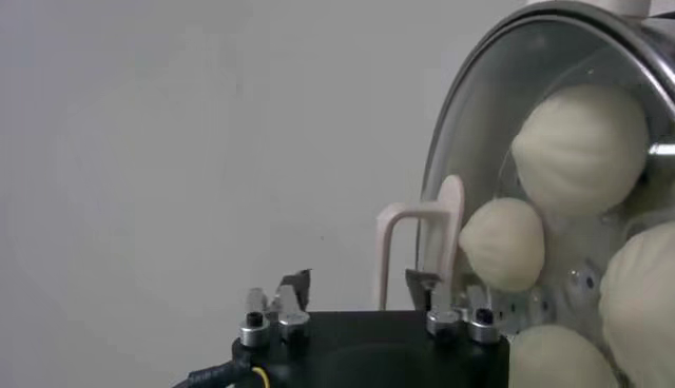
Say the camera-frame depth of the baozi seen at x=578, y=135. 18.1 centimetres
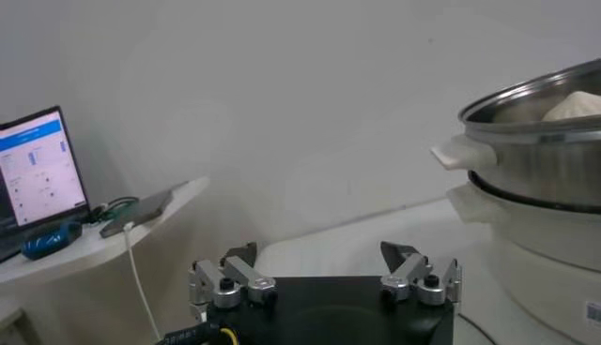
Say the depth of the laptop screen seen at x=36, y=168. 69.8 centimetres
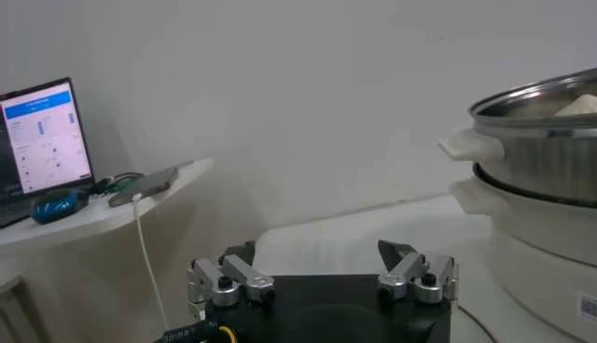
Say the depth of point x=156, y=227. 82.1 centimetres
